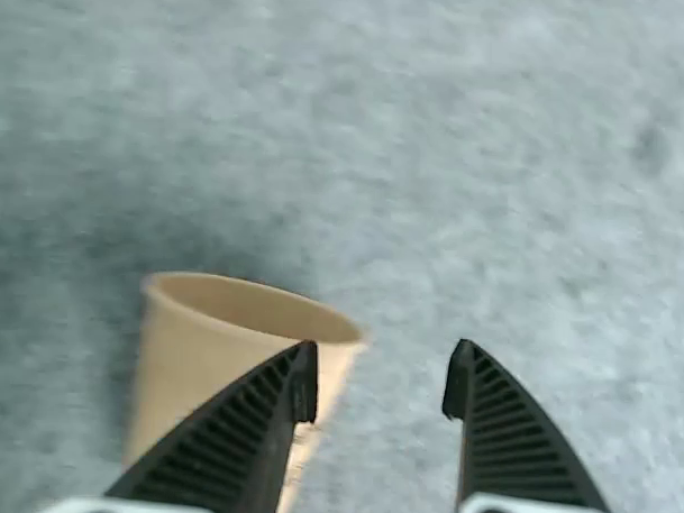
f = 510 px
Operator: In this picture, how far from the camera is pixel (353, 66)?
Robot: Around 20.7 centimetres.
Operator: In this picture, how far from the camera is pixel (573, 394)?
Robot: Around 20.8 centimetres.
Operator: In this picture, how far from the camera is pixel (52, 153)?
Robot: Around 20.6 centimetres.
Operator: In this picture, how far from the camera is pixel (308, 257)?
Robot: Around 20.7 centimetres.
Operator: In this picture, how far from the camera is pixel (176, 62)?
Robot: Around 20.6 centimetres.
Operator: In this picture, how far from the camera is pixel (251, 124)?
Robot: Around 20.7 centimetres.
